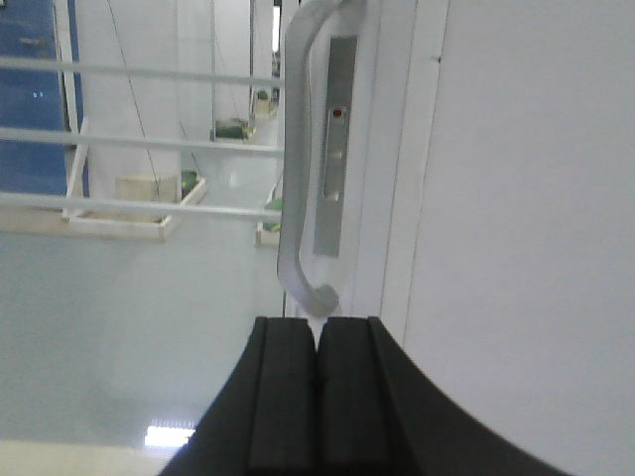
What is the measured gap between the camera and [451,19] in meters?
0.465

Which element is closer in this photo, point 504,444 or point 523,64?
point 504,444

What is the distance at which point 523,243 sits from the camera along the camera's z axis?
53.8cm

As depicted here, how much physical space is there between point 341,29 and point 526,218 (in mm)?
276

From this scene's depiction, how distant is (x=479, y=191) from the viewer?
518 millimetres

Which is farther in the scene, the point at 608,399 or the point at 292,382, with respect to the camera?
the point at 608,399

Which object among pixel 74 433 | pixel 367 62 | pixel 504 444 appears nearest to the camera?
pixel 504 444

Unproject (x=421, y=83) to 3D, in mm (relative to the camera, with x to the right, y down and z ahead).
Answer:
(100, -129, 477)

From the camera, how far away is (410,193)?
1.677ft

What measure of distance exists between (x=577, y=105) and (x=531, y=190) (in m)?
0.094

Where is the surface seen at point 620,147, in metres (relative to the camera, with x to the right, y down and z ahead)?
(0.307, -0.071, 0.504)

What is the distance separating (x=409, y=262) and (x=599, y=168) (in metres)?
0.216

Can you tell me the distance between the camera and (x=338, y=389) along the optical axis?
0.293 feet

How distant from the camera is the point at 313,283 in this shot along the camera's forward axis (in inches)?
21.14

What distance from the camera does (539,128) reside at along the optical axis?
49.9 cm

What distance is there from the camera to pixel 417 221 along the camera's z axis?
52.3 centimetres

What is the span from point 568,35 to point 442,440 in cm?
50.0

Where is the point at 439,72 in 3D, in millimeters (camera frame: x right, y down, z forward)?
(117, -140, 477)

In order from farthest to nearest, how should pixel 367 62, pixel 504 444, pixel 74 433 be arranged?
1. pixel 74 433
2. pixel 367 62
3. pixel 504 444

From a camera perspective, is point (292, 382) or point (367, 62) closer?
point (292, 382)

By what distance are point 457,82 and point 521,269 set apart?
21.9 centimetres

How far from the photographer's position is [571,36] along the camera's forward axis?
18.59 inches

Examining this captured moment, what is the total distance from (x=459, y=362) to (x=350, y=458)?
554 mm
